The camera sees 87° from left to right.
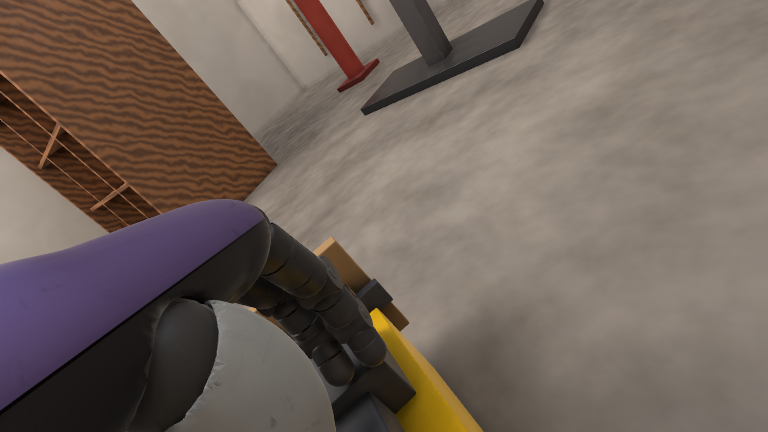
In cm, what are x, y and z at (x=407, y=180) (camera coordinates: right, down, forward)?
(5.7, -8.6, 97.9)

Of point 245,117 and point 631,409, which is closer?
point 631,409

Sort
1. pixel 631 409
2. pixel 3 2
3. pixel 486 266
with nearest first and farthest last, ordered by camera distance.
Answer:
pixel 631 409, pixel 486 266, pixel 3 2

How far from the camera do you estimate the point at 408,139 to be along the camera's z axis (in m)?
1.184

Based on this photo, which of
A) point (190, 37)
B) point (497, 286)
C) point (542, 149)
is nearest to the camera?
point (497, 286)

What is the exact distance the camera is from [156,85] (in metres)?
1.654

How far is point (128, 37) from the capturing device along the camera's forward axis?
1.602 m

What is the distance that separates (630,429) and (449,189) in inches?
21.39

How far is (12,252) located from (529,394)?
112.32 inches

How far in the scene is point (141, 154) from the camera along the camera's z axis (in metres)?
1.586

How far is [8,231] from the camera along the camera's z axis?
7.302ft

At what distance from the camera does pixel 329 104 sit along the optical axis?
241.2 centimetres

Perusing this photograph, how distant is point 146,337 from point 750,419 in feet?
1.358

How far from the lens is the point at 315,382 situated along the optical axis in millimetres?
138

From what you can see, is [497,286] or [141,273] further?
[497,286]

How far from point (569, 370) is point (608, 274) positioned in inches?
5.01

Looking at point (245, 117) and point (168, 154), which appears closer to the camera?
point (168, 154)

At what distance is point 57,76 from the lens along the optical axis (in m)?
1.429

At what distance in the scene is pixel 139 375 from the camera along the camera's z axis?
0.324 ft

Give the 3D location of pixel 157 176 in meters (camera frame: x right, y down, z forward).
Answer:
(-0.910, -0.159, 1.617)

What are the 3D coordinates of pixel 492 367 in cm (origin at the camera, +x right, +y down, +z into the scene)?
(12.6, 17.6, 46.8)

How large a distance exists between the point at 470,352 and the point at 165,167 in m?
1.561

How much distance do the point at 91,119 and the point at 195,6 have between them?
6.860ft
